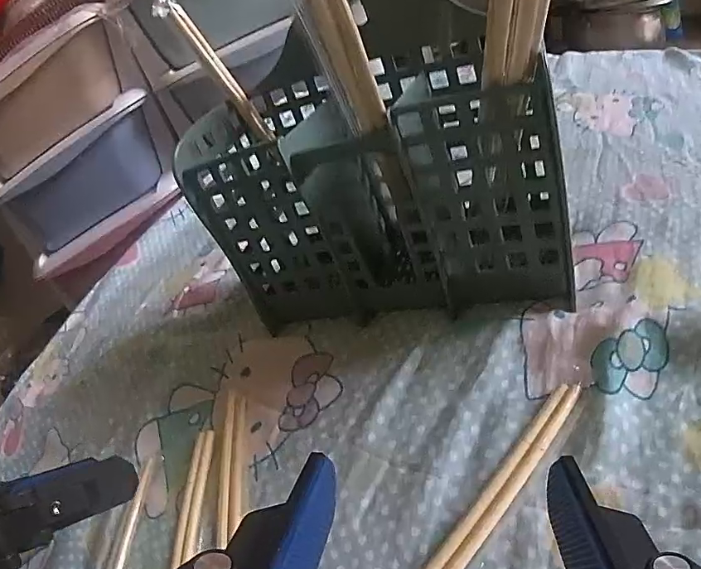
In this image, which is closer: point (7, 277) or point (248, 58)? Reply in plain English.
Closer: point (248, 58)
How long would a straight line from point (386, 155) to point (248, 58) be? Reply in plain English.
Somewhere around 58.5 cm.
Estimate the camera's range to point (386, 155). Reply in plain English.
20.2 cm, roughly.
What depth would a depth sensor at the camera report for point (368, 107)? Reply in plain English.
Looks like 18.3 cm.
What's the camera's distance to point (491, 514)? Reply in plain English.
Its depth is about 15.4 cm.
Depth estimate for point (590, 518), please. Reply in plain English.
The camera is 8.3 cm from point (590, 518).
